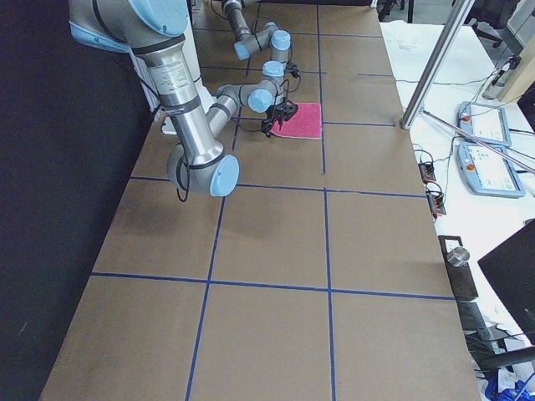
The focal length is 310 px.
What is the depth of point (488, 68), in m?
1.89
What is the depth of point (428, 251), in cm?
108.4
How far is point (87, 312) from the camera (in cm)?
96.2
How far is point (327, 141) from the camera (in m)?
1.39
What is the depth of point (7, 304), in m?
0.81
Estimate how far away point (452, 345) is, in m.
0.91
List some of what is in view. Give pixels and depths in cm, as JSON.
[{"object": "black flat plate", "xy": [461, 278], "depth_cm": 106.6}, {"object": "aluminium frame post", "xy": [444, 54], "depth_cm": 112.3}, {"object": "small orange connector box", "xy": [426, 169], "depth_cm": 138.0}, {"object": "metal cylinder weight", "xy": [457, 256], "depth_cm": 107.7}, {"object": "black laptop", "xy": [510, 268], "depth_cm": 88.0}]
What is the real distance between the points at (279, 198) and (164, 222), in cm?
44.9
